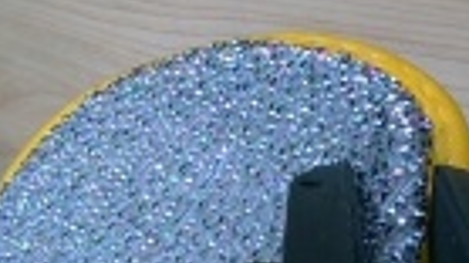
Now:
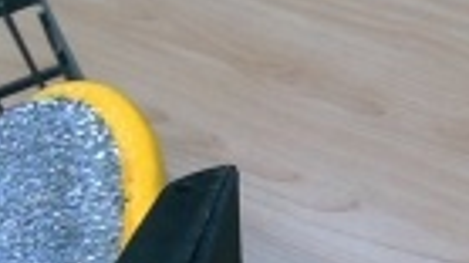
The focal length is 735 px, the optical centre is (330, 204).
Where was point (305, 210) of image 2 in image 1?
out of view
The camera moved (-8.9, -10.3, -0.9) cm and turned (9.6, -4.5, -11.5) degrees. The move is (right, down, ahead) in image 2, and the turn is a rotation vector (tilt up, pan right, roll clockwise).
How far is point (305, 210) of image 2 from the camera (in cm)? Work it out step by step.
Match in image 1: out of view, so can't triangulate
Estimated depth ≈ 33.2 cm
